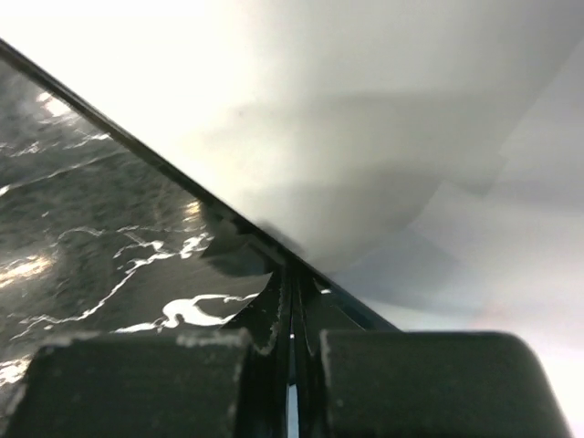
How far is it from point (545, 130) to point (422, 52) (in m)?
0.054

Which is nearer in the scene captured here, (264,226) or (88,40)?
(88,40)

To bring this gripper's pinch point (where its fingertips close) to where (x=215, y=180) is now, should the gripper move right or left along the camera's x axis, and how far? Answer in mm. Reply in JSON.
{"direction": "left", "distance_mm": 26}

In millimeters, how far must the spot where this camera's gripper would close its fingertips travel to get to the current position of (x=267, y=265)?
10

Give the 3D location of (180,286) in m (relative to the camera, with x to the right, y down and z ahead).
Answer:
(-0.048, 0.026, 0.149)

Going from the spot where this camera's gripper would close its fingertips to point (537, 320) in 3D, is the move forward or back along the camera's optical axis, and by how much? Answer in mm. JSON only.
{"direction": "forward", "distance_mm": 19}

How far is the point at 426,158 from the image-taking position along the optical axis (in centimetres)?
12.3

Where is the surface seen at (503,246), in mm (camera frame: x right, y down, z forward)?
(85, 10, 145)

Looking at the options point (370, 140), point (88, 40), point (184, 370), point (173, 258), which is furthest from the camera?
point (173, 258)

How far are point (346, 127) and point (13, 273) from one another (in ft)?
0.440

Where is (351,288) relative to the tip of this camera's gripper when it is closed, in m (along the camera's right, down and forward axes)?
(0.026, 0.009, 0.003)

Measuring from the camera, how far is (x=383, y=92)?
11.1 cm

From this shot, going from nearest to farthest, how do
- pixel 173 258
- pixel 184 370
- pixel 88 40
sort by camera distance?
pixel 184 370 < pixel 88 40 < pixel 173 258

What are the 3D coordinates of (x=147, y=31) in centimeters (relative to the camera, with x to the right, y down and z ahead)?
(-4.0, -5.2, 9.6)

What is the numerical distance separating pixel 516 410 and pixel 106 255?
0.139 metres

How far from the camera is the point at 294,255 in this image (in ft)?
0.470

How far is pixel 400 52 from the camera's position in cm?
10.6

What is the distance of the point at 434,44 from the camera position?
4.14 inches

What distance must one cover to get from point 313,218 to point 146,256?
0.066 metres

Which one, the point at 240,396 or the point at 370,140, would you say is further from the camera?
the point at 370,140

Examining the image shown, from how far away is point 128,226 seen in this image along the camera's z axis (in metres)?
0.130

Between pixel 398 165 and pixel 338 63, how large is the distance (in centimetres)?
4.0

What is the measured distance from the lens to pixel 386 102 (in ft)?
0.369

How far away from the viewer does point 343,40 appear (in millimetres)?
103

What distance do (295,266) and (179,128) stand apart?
0.064m

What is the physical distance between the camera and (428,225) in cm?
13.7

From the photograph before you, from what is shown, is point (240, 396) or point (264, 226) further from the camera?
point (264, 226)
